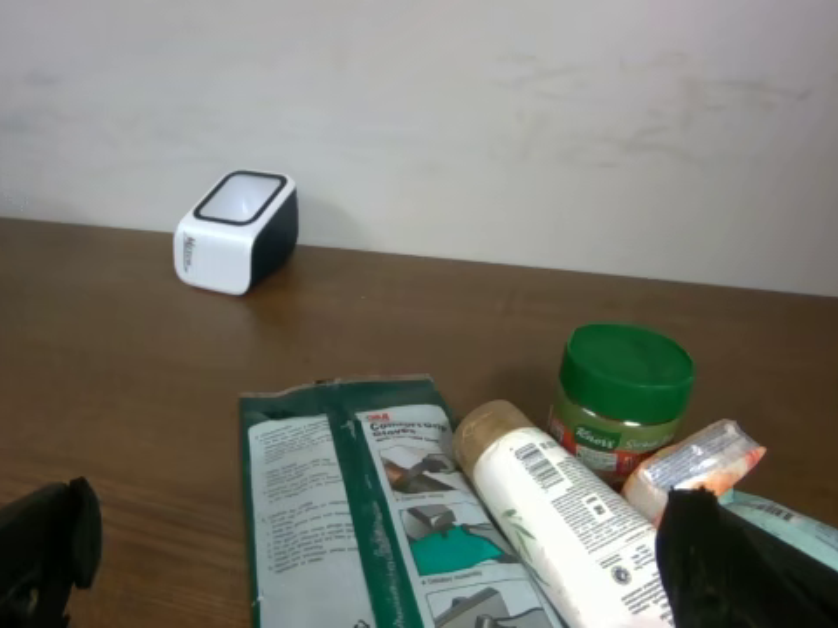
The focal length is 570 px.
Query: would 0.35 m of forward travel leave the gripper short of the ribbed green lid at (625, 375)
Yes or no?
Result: No
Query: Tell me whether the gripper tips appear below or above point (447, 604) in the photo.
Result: Above
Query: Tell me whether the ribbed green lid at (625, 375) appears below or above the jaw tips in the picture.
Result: Above
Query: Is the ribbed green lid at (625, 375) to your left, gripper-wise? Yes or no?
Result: No
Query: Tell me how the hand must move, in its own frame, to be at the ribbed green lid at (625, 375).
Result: Right by 0.132 m, then down by 0.077 m, then forward by 0.176 m
